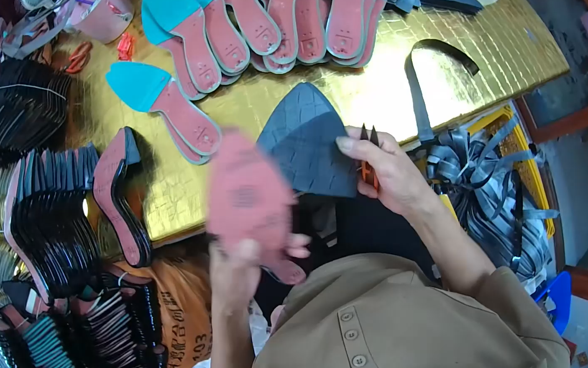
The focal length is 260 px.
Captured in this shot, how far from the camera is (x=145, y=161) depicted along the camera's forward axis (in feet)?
1.32

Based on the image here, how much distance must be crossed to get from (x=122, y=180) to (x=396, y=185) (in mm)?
403

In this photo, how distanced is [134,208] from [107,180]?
0.268 ft

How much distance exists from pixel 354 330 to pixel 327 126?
0.20m

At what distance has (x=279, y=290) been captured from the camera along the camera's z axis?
0.47m

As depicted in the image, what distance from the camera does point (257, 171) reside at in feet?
0.71

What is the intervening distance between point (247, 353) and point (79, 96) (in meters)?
0.67

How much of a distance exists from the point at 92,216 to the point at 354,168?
51.1 cm

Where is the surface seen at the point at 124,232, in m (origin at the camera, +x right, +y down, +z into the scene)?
(-0.292, 0.086, 0.371)

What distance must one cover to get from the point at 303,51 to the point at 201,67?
167 mm

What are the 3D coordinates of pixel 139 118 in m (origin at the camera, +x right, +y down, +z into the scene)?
(-0.290, -0.123, 0.412)

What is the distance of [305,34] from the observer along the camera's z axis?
0.33m

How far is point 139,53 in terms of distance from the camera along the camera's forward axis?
43.1 centimetres

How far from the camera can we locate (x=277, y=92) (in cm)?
38.0

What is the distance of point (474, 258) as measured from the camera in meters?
0.27

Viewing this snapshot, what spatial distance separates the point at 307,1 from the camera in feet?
1.03

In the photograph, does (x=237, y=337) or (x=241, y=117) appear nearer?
(x=237, y=337)

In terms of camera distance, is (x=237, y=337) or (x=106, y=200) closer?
(x=237, y=337)

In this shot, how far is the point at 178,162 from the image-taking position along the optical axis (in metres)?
0.39

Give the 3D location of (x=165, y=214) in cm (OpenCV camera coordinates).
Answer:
(-21.4, 5.1, 39.2)
